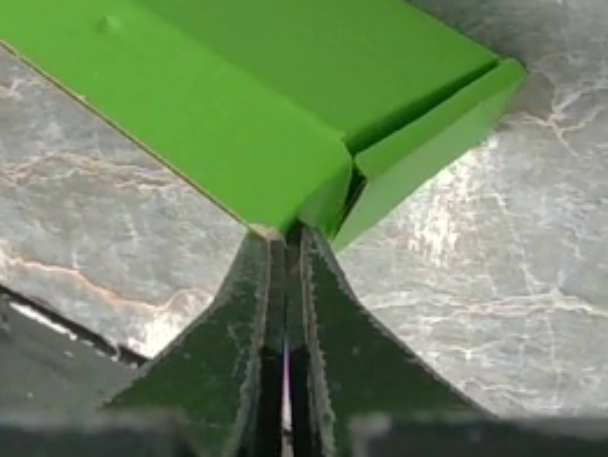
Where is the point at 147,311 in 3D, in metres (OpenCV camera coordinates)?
(-0.050, 0.026, 0.298)

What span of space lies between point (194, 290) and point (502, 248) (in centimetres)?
10.2

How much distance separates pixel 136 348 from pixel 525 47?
166 mm

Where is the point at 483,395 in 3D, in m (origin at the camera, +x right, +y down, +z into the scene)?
(0.047, 0.043, 0.245)

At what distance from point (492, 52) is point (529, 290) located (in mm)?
61

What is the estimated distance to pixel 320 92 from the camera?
162 millimetres

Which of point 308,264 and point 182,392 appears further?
point 308,264

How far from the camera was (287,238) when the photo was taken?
14.1 cm

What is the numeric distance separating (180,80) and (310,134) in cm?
2.5

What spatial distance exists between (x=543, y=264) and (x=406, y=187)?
6.4cm

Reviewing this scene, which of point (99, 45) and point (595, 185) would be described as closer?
point (99, 45)

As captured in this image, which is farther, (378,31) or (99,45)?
(378,31)

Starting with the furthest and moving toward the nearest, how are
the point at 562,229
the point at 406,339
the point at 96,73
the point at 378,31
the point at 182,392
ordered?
the point at 406,339 → the point at 562,229 → the point at 378,31 → the point at 96,73 → the point at 182,392

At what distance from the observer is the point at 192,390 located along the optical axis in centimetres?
8.6

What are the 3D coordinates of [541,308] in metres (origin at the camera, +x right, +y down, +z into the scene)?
(0.059, 0.020, 0.228)

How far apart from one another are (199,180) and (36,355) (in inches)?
8.42

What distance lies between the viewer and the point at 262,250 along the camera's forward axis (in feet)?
0.441

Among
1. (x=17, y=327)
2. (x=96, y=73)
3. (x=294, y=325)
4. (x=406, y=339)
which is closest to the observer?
(x=294, y=325)

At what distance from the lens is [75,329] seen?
31.8cm

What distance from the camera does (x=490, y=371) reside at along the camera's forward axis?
24.2 cm

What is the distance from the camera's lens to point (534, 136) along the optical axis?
215 mm

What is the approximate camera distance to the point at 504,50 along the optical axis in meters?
0.212

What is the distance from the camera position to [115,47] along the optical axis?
158 millimetres
